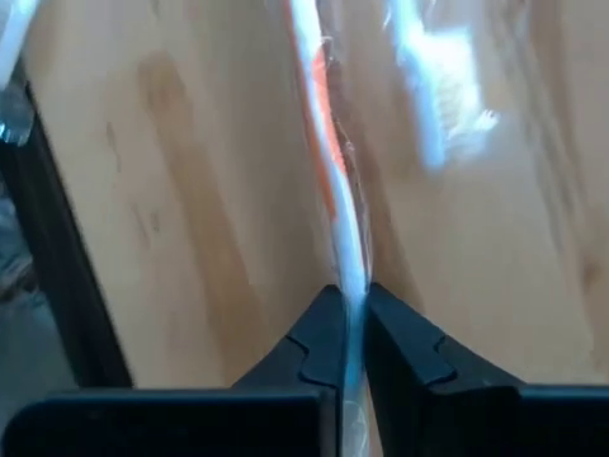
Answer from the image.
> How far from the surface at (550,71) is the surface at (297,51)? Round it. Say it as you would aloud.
Six centimetres.
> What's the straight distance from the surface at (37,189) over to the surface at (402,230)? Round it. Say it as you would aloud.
Eleven centimetres.
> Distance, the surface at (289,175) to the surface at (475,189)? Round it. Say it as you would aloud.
Five centimetres.
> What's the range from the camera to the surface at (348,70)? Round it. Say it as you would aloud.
Ten centimetres.
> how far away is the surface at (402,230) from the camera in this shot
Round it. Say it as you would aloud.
Ten centimetres.
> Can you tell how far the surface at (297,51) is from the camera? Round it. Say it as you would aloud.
Ten centimetres.
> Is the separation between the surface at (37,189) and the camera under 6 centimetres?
No.
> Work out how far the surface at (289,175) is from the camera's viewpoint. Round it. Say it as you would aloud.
Eleven centimetres.
